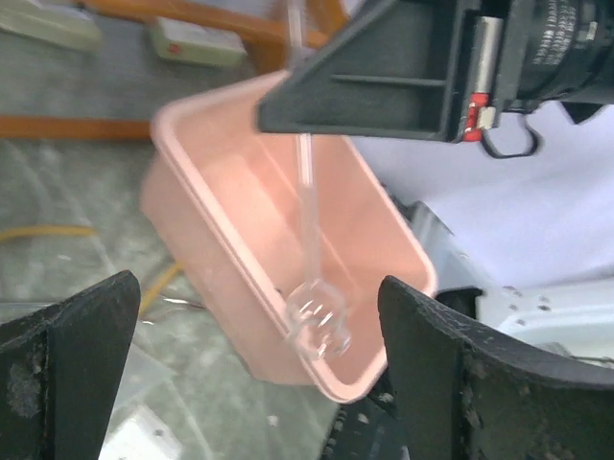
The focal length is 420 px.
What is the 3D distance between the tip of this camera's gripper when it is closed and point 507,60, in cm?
13.4

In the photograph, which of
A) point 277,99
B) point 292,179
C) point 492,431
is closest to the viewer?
point 492,431

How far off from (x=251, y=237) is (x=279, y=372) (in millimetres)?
177

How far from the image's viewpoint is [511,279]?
82.7 cm

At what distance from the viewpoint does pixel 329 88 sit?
0.18 meters

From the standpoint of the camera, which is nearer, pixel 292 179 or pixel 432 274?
pixel 432 274

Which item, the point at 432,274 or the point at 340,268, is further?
the point at 340,268

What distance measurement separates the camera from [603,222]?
0.68 metres

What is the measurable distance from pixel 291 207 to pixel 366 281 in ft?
0.45

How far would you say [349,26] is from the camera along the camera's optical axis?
0.17 meters

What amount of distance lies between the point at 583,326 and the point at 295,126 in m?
0.39

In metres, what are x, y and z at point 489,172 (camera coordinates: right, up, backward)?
(0.295, 0.094, -0.697)

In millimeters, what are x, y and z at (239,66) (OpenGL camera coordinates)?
(-101, 243, -610)

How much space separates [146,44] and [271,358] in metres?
0.42

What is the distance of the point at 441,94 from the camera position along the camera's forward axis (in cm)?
18.2

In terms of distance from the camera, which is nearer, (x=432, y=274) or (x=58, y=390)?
(x=58, y=390)

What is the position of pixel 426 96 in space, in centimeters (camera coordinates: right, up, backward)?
(5.2, 5.9, -18.7)

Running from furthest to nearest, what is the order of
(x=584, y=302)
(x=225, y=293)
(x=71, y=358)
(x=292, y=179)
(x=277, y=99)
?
(x=292, y=179), (x=584, y=302), (x=225, y=293), (x=277, y=99), (x=71, y=358)

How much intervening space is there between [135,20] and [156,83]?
8.8cm

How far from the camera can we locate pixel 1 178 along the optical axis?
35.9 centimetres

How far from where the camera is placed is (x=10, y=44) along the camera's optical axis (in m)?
0.41

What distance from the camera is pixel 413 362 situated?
0.11 metres

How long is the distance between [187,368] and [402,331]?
1.120 ft

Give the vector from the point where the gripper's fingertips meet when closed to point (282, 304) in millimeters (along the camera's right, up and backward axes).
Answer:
(-2, -41, -185)

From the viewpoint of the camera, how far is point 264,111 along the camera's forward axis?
173 mm

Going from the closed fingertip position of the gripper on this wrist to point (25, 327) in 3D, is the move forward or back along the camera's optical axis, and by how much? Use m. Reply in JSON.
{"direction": "back", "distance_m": 0.060}

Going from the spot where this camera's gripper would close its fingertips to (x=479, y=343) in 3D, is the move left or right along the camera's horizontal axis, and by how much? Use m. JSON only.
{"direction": "right", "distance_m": 0.054}
